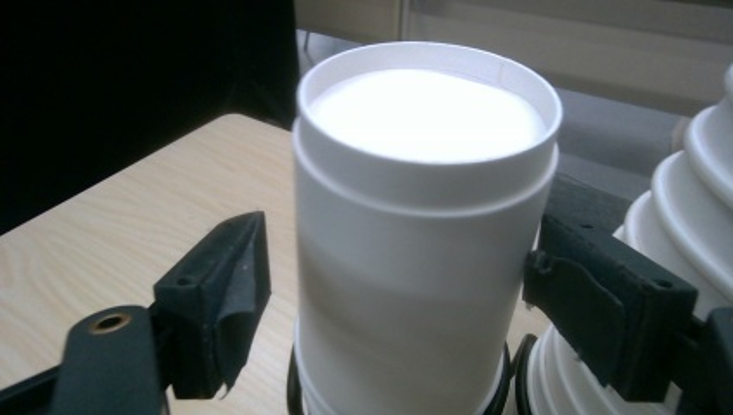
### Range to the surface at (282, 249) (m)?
The camera is 0.393 m from the surface at (282, 249).

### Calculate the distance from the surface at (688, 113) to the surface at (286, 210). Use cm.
Looks like 130.3 cm.

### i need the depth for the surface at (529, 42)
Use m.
1.258 m from the camera.

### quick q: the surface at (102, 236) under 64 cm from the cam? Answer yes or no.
yes

